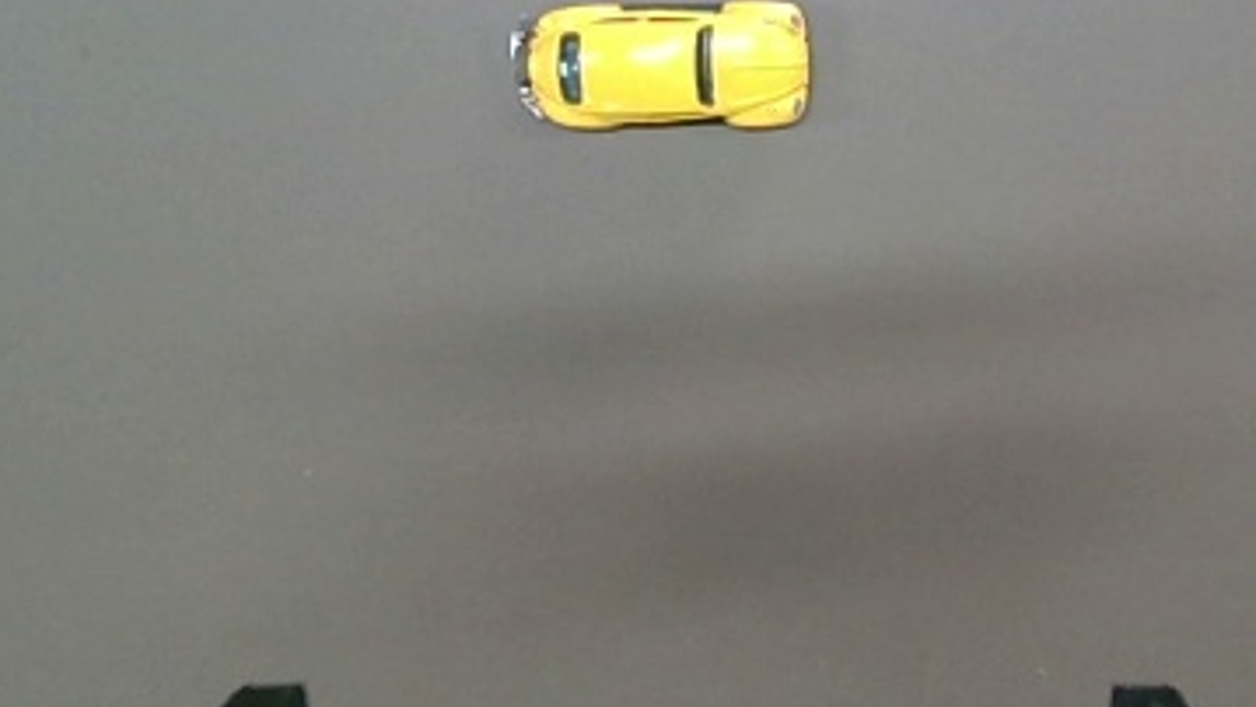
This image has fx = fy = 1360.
I'm curious how wide the yellow beetle car at x=600, y=64 is. Use cm. Digits only.
4
What does the yellow beetle car at x=600, y=64 measure lengthwise (cm)? Digits only.
11
How far back from the lens is the yellow beetle car at x=600, y=64 (cm)? Digits only.
50
